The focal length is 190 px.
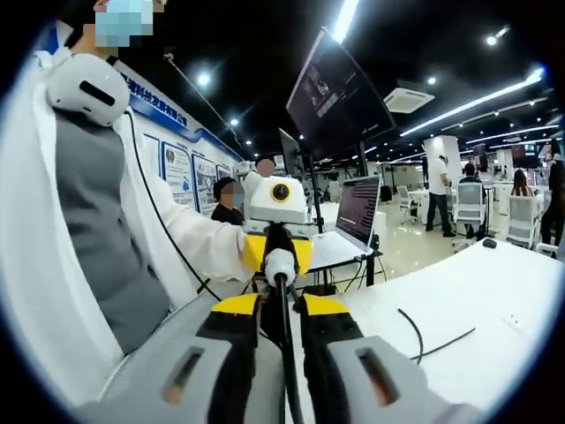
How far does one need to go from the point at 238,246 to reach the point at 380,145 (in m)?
5.807

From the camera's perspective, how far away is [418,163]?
4469mm

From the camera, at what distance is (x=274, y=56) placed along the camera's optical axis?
69.83 inches

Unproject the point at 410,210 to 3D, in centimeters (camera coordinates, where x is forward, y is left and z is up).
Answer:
(369.2, -307.4, 4.6)

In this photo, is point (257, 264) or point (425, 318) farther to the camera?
point (425, 318)

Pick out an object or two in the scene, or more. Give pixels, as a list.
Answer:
- black cable (284, 353)

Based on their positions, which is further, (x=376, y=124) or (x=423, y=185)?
(x=423, y=185)

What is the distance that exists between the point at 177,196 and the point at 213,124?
6.461 feet

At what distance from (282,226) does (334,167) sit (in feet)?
15.132

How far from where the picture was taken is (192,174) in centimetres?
236.0

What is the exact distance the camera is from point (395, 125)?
0.363 m

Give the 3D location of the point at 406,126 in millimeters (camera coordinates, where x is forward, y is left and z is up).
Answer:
(3905, -3433, 2382)

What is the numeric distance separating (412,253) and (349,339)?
2.921 m

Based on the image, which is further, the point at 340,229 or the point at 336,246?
the point at 340,229

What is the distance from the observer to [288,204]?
0.253 metres

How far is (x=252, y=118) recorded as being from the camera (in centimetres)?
351.9

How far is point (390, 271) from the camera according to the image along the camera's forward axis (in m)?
1.950

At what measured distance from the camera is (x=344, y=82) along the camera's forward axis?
40.8 centimetres
